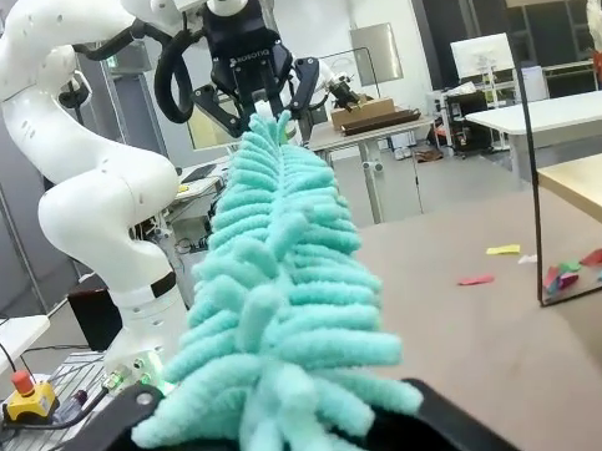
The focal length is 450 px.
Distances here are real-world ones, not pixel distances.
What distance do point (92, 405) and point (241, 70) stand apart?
0.57m

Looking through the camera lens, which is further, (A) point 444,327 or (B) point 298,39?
(B) point 298,39

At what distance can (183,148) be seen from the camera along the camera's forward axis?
558.7cm

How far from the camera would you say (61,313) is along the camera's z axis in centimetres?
347.1

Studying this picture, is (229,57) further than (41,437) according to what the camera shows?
No

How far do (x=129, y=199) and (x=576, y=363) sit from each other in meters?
0.63

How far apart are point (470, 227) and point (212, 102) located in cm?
50.7

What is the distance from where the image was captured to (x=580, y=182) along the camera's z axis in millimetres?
355

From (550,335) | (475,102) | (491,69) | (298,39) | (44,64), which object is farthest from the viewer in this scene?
(298,39)

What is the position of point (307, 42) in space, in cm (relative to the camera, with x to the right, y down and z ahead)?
(10.8, -234.8, 547.3)

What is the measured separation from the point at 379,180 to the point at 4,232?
3.21 m

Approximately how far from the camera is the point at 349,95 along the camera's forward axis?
7.178 ft

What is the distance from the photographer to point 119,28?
0.61 metres

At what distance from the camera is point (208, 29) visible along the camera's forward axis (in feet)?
1.29

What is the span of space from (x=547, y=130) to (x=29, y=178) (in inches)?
164.46

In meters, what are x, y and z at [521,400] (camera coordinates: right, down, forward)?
(0.198, 0.155, 0.346)

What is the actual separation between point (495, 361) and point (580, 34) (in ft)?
23.91

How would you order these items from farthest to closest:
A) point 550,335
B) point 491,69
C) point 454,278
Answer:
1. point 491,69
2. point 454,278
3. point 550,335

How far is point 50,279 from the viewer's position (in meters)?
3.83

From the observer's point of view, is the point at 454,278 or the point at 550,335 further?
the point at 454,278

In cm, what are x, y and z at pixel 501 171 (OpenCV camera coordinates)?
(192.0, -50.3, 398.1)

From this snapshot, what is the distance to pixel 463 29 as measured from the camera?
5.79 m

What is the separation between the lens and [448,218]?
0.80 metres
